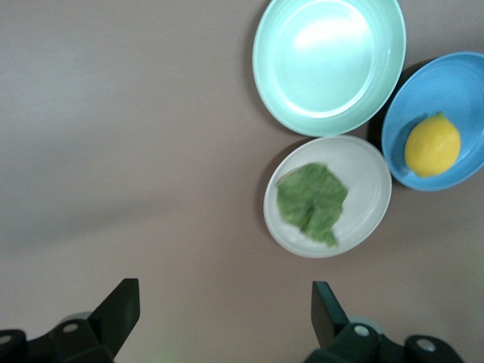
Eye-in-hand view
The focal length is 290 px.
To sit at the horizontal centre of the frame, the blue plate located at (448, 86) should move left.
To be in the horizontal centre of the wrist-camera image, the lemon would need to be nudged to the left.
